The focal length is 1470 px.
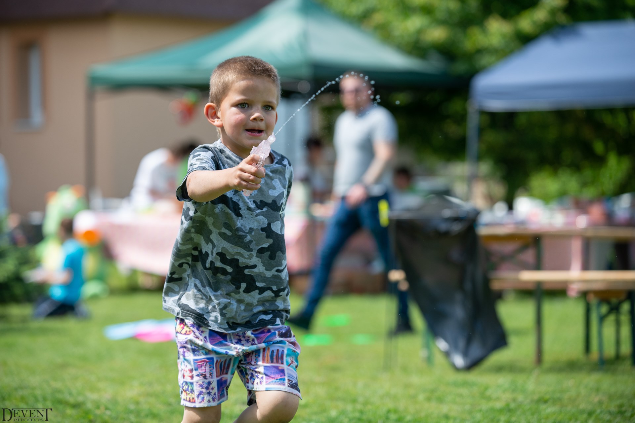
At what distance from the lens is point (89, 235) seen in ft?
62.2

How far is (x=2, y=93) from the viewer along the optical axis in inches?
1368

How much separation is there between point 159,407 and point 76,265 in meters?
7.67

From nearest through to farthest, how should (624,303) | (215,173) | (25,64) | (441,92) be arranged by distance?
(215,173), (624,303), (441,92), (25,64)

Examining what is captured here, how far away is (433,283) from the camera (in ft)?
32.5

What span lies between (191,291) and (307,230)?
12.2 meters

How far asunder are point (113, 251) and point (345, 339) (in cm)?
743

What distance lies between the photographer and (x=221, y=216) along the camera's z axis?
5.35 m

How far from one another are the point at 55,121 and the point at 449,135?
11.7m

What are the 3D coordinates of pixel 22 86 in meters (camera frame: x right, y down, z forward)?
(-7.02, -2.99, 35.00)

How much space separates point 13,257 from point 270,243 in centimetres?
1006

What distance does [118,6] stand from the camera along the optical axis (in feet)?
103

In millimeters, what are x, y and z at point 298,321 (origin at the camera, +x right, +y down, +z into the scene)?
(-164, 936, 12441)

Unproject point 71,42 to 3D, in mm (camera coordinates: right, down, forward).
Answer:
(-5532, -3814, 33087)

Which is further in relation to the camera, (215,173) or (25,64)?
(25,64)

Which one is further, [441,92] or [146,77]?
[441,92]

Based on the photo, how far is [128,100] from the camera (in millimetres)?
32312

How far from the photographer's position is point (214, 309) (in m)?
5.36

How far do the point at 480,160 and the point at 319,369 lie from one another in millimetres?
15891

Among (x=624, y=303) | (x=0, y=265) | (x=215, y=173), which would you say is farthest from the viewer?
(x=0, y=265)

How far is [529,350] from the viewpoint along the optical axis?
1147 centimetres

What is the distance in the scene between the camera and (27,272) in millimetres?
15365

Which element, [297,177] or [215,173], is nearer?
[215,173]
